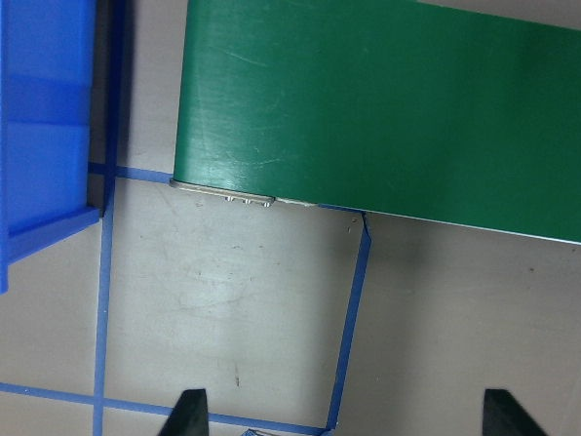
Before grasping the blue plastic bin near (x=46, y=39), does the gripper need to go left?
Yes.

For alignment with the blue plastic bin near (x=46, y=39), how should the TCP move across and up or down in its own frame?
19.8 centimetres to the left and 17.7 centimetres up.

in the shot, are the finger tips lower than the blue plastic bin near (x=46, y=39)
Yes.

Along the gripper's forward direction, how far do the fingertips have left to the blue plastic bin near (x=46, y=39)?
16.9 centimetres.

